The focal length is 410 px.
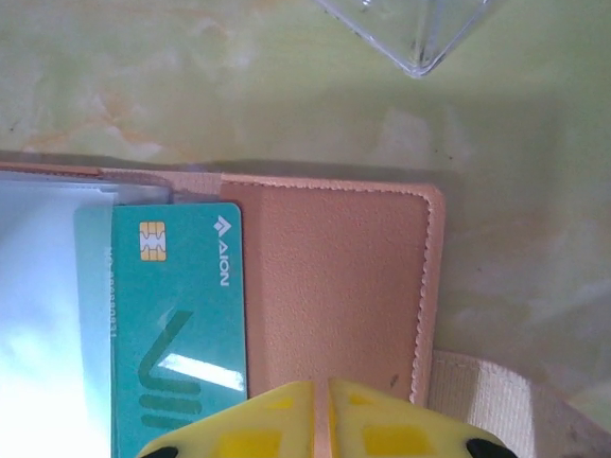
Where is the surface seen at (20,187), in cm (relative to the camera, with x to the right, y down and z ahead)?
(-9.3, -1.4, 13.6)

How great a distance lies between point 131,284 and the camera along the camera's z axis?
0.404 feet

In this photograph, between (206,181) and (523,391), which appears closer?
(523,391)

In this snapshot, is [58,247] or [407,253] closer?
[407,253]

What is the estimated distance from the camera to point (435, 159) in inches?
4.09

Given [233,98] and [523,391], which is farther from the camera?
[233,98]

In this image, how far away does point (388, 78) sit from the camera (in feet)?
0.350

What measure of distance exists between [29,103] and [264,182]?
3.64 inches

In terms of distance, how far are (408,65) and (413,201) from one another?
3.5 cm

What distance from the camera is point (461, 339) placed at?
103 millimetres

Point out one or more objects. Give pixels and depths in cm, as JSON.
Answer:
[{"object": "reddish-brown card holder", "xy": [331, 289], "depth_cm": 11.2}, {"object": "teal credit card", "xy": [177, 332], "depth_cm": 12.0}]

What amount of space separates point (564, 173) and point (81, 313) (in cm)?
14.2

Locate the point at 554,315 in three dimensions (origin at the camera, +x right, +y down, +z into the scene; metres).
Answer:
(0.060, 0.021, 0.097)

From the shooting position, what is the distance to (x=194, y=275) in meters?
0.119

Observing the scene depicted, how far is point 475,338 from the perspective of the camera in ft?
0.336

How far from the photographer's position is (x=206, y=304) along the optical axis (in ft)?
0.389

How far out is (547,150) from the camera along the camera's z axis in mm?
96

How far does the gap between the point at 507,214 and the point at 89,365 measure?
0.130 m
